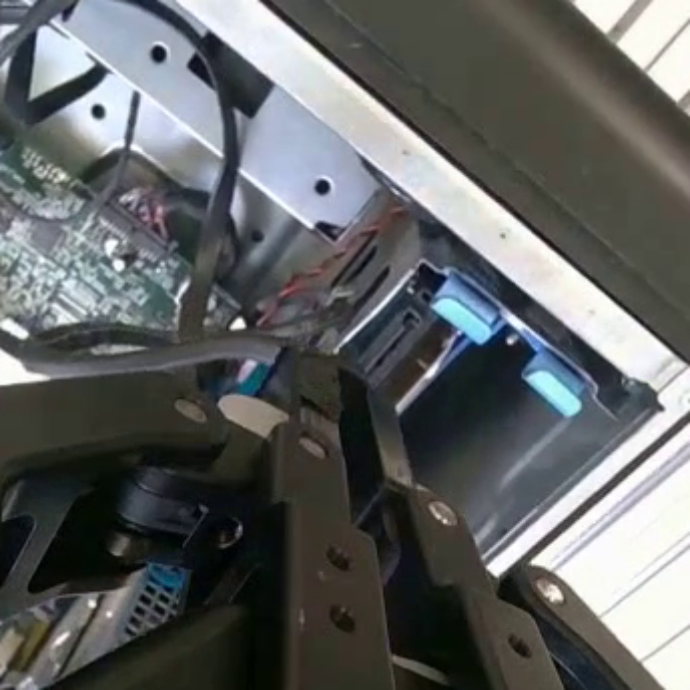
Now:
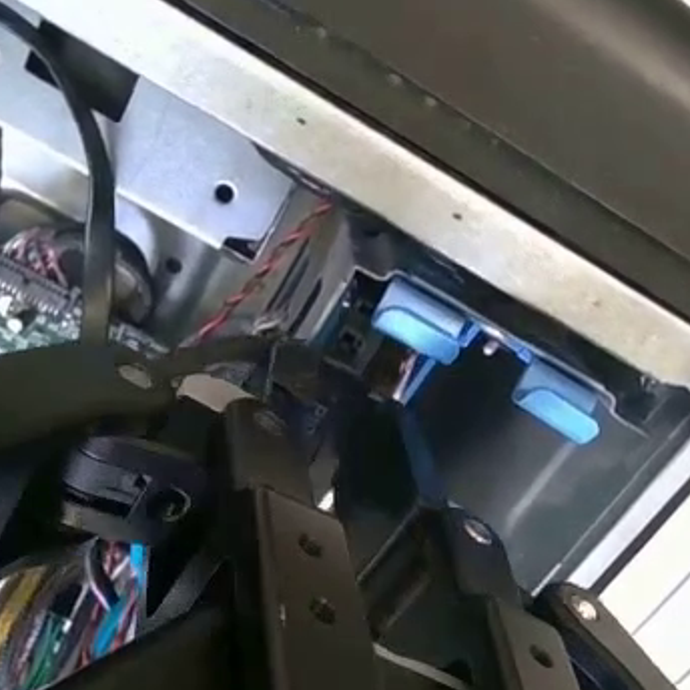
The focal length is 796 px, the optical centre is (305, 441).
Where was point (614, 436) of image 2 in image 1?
[594, 417]
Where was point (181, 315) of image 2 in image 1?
[256, 278]
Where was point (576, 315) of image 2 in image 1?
[576, 319]
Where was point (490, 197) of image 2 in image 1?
[528, 226]
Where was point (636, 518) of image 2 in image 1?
[599, 478]
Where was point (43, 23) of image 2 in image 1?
[208, 34]
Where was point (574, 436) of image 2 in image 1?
[563, 410]
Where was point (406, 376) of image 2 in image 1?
[446, 350]
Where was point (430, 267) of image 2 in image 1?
[476, 269]
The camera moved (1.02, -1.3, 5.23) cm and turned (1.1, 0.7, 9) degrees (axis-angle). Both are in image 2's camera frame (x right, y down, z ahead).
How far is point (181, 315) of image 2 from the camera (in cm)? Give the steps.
In image 1: (256, 278)
Lens distortion: small
Corrected for the turn = (256, 278) rotated by (-1.1, -0.7, -9) degrees = (223, 304)
Disparity in x = 223 − 181 = 42 px
Pixels from centre = 223 − 305 = -82 px
Depth = (focal length × move right − pixels from centre × move ahead) / disparity = (796 × 1.02 − (-82) × 5.23) / 42 = (811.92 − (-428.86)) / 42 = 1240.78 / 42 = 29.5 cm
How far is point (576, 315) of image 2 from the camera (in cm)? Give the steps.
In image 1: (576, 319)
Lens distortion: small
Corrected for the turn = (576, 319) rotated by (-1.1, -0.7, -9) degrees = (543, 295)
Disparity in x = 543 − 576 = -33 px
Pixels from centre = 543 − 305 = 238 px
Depth = (focal length × move right − pixels from centre × move ahead) / disparity = (796 × 1.02 − 238 × 5.23) / (-33) = (811.92 − 1244.74) / (-33) = -432.82 / (-33) = 13.1 cm
